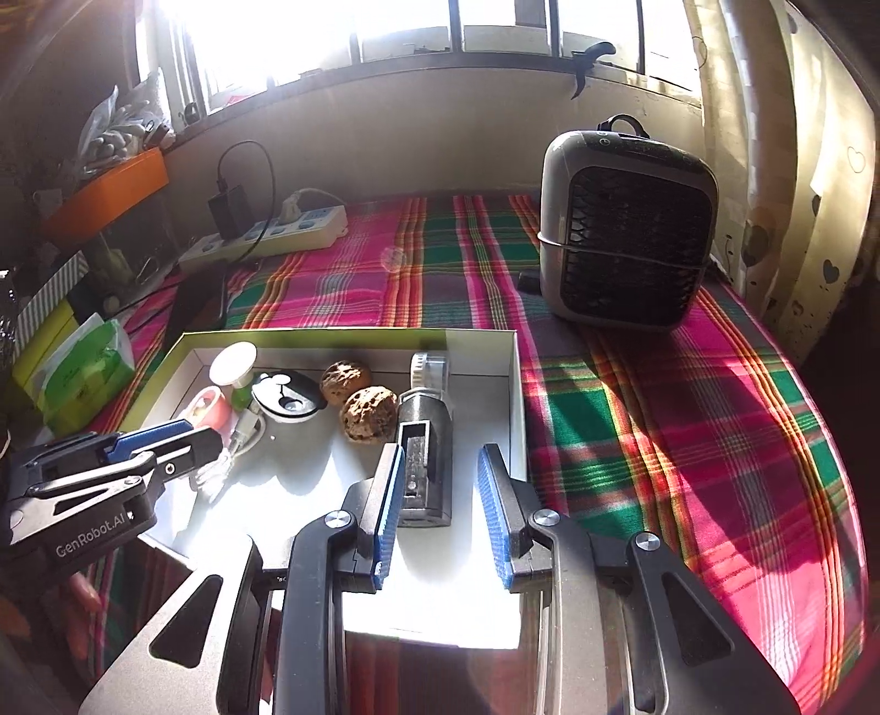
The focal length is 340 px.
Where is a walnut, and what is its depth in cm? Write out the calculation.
Position in the image: (368, 418)
Opposite edges: (369, 387), (369, 444)
Size in pixels = 444 - 387 = 57 px
Physical size ~ 2.8 cm
Depth = focal length * physical size / size in pixels = 340 * 2.8 / 57 = 16.7 cm
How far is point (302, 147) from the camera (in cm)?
39.8
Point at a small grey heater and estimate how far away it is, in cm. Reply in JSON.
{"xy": [627, 207], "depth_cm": 15.6}
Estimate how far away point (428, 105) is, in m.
0.36
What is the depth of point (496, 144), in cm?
40.0
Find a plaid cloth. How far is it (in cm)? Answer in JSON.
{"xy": [692, 435], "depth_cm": 15.7}
